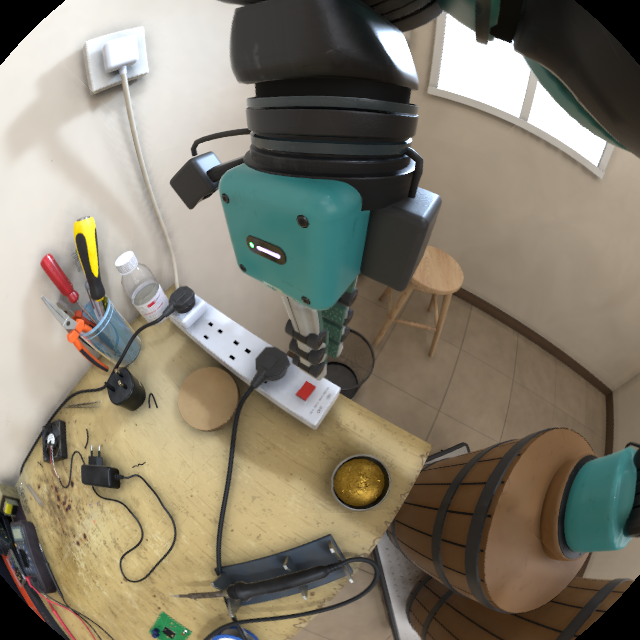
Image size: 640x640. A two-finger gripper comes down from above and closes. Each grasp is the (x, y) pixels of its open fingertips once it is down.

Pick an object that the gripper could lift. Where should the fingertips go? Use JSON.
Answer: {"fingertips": [[350, 516], [363, 447]]}

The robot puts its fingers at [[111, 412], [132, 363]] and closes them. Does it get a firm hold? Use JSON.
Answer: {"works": true}

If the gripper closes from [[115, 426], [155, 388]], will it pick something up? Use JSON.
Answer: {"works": false, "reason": "slips"}

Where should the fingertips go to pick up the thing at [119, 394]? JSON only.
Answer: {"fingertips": [[112, 411], [135, 366]]}

